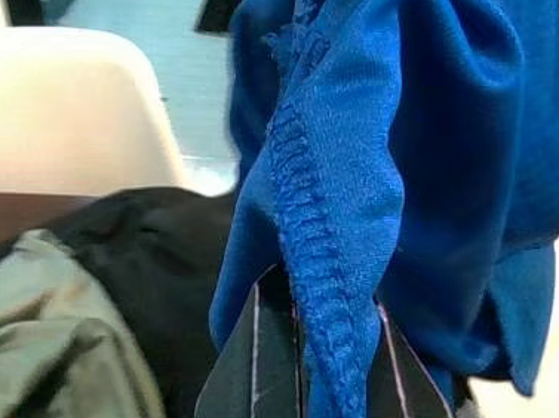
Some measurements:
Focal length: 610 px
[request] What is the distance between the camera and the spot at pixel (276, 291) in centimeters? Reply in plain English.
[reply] I'd say 8.9 cm.
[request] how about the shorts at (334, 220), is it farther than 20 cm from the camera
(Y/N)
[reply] N.
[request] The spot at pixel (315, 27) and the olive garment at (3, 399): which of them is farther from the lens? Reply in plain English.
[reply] Looks like the olive garment at (3, 399).
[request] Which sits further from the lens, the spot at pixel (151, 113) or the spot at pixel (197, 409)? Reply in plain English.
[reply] Probably the spot at pixel (151, 113).
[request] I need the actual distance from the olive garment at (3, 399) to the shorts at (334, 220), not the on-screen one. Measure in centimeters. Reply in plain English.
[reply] About 28.7 cm apart.
